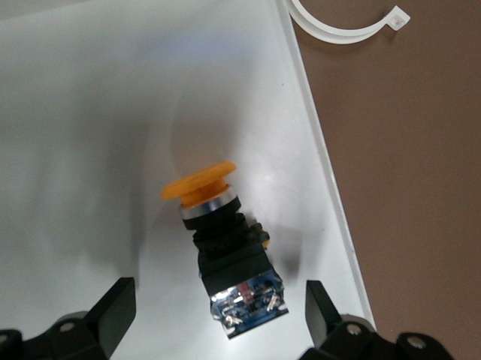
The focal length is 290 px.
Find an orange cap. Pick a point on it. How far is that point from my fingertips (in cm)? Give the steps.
Where the fingertips would meet: pixel (223, 286), depth ≈ 16.4 cm
Orange cap: pixel (203, 185), depth ≈ 13.4 cm
Ahead = object depth − fingertip depth = 13.4 − 16.4 = -3.0 cm
Right of the fingertips ≈ -0.7 cm
Down from the fingertips ≈ -5.8 cm
Straight-line distance = √(ahead² + right² + down²) = √((-3.0)² + (-0.7)² + (-5.8)²) = 6.6 cm
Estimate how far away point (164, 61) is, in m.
0.155
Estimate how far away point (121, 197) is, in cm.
15.6
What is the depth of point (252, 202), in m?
0.164
